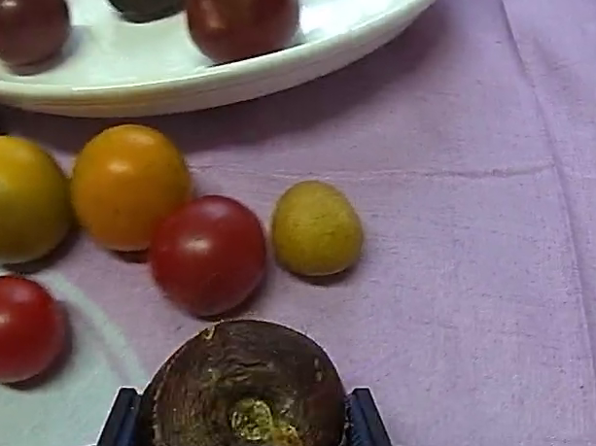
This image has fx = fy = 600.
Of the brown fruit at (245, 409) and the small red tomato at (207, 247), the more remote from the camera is the small red tomato.
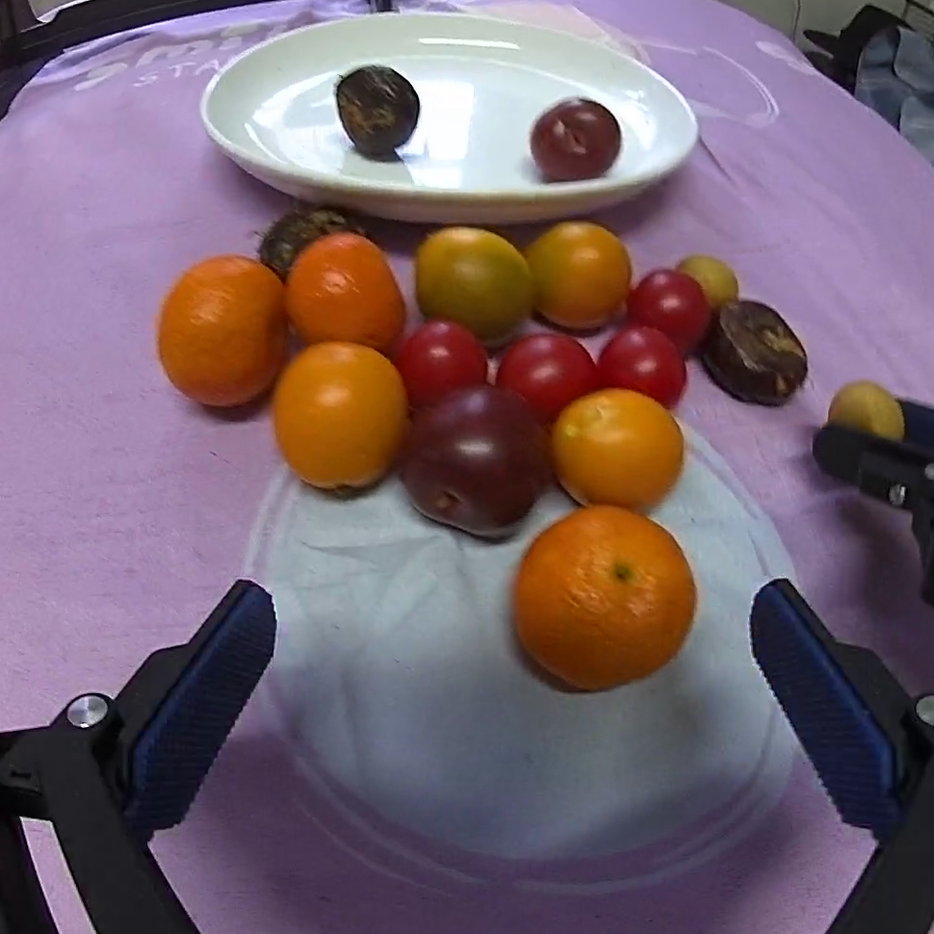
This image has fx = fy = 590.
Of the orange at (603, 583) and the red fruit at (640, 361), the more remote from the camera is the red fruit.
